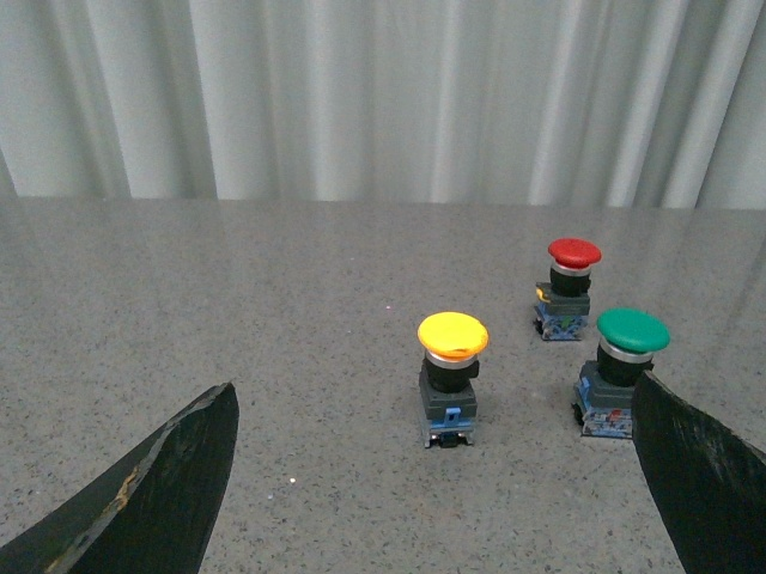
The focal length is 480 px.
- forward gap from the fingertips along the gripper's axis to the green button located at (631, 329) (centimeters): 14.2
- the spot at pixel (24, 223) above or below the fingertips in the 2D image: above
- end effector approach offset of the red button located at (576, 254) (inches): 9.6
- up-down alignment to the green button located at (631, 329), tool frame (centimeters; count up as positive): -8.0
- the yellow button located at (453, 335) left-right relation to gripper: right
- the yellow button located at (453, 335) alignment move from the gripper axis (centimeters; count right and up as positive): (+3.0, -8.0)
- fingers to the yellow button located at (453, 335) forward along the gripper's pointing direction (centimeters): 13.7
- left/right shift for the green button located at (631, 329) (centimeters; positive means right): +13.0
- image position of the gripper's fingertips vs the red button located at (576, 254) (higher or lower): lower
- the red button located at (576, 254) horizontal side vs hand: right
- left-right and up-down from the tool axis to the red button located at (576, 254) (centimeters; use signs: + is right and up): (+13.6, -8.2)
